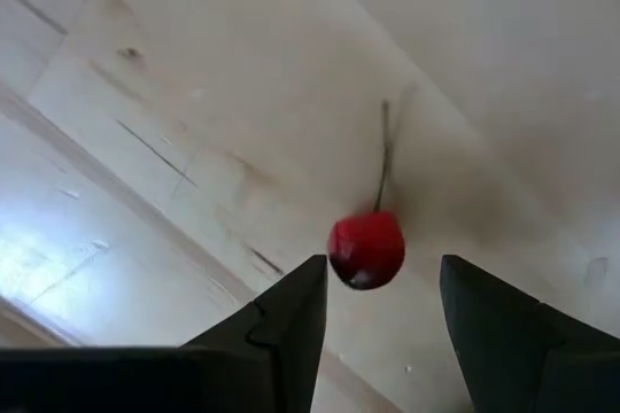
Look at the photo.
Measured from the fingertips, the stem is 1.9in away.
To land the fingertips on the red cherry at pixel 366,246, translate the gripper 0.3in left, 0.4in up and 0.0in back.
